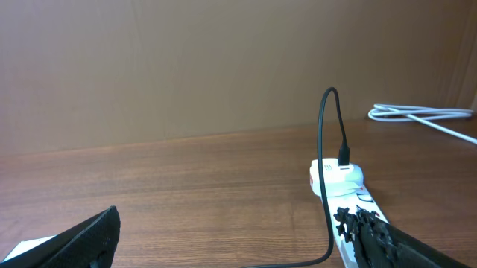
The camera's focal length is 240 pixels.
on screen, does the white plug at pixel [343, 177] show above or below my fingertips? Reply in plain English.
The white plug at pixel [343, 177] appears above the fingertips in the 2D image.
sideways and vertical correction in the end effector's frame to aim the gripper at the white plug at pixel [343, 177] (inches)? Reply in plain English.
In the gripper's frame, pointing the fingers straight at the white plug at pixel [343, 177] calls for a shift of 5.7 in to the right and 4.7 in down.
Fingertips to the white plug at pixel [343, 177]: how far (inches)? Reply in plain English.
Straight-line range from the fingertips to the white plug at pixel [343, 177]: 10.8 in.
